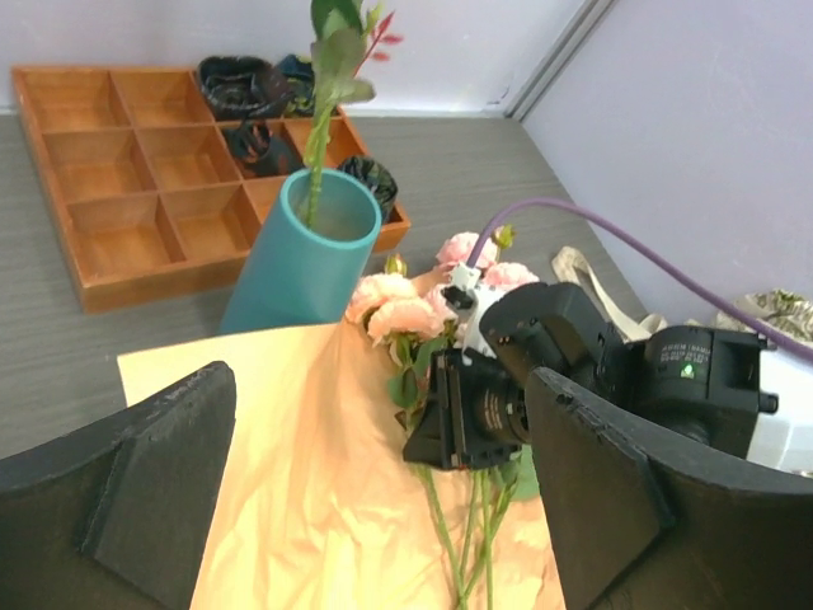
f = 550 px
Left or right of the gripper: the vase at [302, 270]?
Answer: Left.
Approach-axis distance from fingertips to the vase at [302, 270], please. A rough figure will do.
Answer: Around 0.17m.
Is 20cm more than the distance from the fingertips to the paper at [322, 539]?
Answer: No.
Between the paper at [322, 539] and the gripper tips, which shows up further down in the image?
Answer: The paper at [322, 539].
